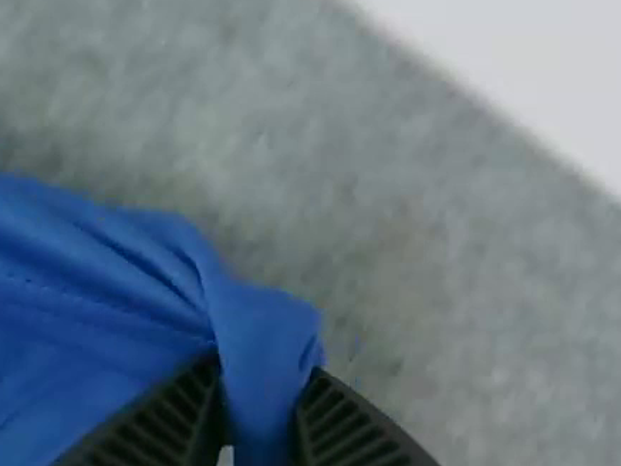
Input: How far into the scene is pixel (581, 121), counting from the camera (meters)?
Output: 0.339 meters
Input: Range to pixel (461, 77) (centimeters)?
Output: 33.1 centimeters
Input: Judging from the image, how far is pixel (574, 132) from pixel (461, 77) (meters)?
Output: 0.071 meters
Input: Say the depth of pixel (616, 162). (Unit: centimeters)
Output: 35.6 centimeters
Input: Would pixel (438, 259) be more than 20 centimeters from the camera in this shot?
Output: Yes
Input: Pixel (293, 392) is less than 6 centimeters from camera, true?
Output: No
